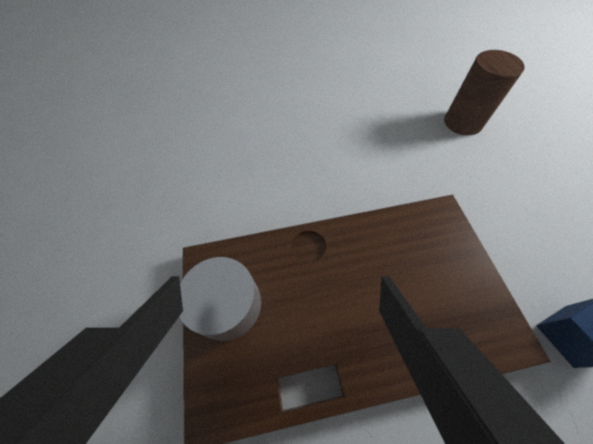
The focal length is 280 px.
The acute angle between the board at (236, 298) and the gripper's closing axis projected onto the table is 12 degrees.
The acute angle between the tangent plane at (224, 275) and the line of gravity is 90 degrees.
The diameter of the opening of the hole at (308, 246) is 0.026 meters.
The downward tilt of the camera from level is 61 degrees.
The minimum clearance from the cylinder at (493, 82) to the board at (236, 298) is 0.087 meters.
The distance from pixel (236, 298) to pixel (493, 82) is 0.260 meters.
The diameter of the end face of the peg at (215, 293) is 0.046 meters.
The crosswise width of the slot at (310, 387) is 0.018 meters.
